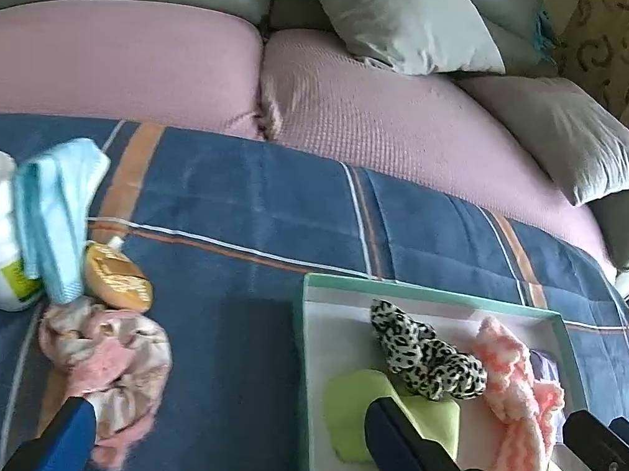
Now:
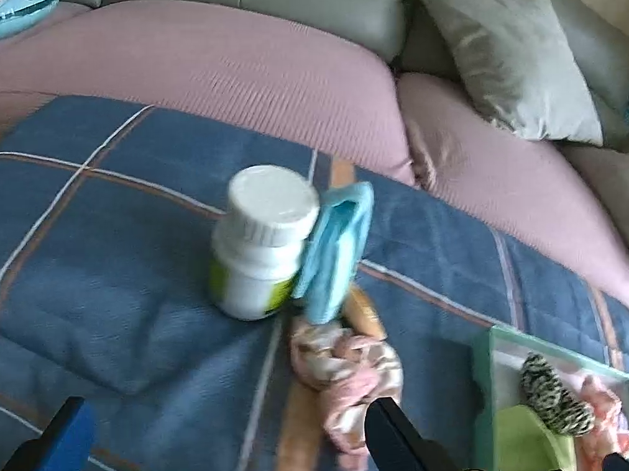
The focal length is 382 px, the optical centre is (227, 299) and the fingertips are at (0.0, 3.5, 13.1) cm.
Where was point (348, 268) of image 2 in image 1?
[68, 237]
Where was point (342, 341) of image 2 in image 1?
[90, 319]
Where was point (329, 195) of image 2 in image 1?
[25, 163]
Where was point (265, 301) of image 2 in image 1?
[9, 288]
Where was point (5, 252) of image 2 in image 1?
out of view
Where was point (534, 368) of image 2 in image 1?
[379, 320]
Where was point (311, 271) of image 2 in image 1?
[31, 248]
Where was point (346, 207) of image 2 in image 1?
[34, 172]
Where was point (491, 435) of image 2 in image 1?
[305, 414]
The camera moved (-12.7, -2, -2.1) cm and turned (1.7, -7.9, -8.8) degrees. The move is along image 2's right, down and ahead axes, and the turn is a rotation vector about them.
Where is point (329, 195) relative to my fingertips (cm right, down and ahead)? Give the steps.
Same point in image 1: (25, 163)
Lens distortion: too large to triangulate
Depth by eye ~ 20.6 cm
Right of the camera ~ 5.8 cm
Down from the camera ~ -5.9 cm
From the fingertips = (right, down, depth) - fingertips = (5.8, -5.9, 20.6) - (0.0, 3.5, 13.1) = (5.8, -9.4, 7.5) cm
Between the fingers? no
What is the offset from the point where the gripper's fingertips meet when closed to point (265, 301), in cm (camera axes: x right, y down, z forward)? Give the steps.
Same point in image 1: (9, 288)
Lens distortion: too large to triangulate
Depth by eye ~ 24.4 cm
Right of the camera = (x - centre x) * depth / focal length = (265 - 227) * 24.4 / 382 = 2.4 cm
Down from the camera = (y - centre y) * depth / focal length = (301 - 299) * 24.4 / 382 = 0.1 cm
From the fingertips = (right, down, depth) - fingertips = (2.4, 0.1, 24.4) - (0.0, 3.5, 13.1) = (2.4, -3.4, 11.3) cm
Between the fingers? no
